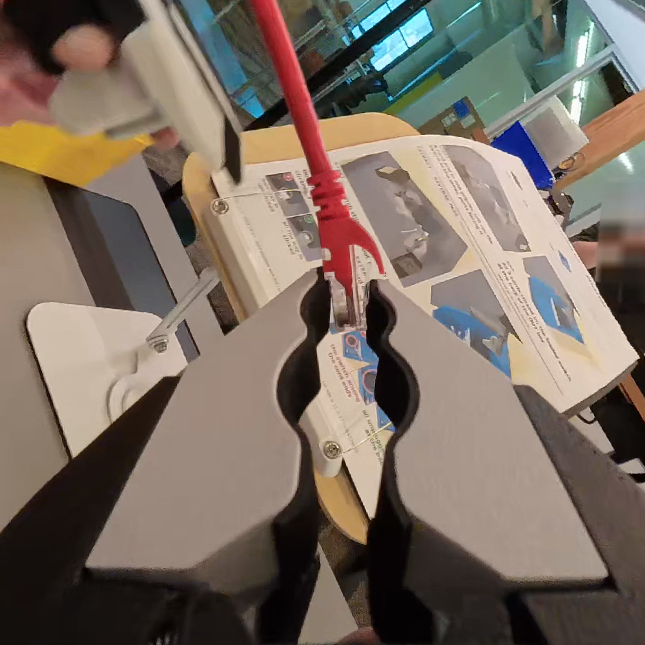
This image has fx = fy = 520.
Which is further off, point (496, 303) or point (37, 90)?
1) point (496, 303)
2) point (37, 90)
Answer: 1)
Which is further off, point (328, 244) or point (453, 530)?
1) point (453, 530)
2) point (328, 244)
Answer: 2)
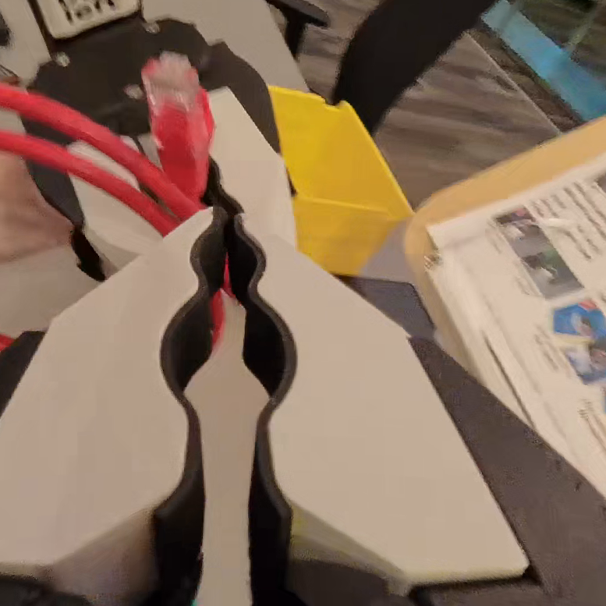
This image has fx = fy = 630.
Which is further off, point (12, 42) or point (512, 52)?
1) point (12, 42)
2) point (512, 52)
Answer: 2)
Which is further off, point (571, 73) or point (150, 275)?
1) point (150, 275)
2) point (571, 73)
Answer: 2)
